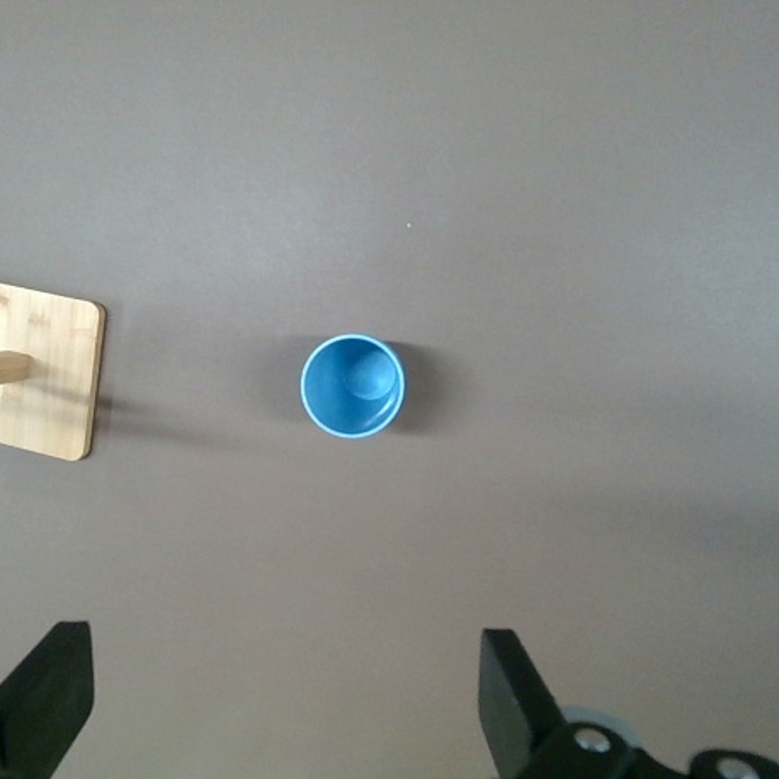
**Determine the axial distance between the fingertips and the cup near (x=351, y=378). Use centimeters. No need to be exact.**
~44 centimeters

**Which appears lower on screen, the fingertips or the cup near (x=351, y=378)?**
The fingertips

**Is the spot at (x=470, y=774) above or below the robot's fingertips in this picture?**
Below

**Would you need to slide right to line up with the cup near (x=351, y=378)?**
Yes

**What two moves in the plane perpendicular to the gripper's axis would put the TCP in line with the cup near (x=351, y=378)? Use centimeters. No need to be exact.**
3 centimeters to the right and 6 centimeters up

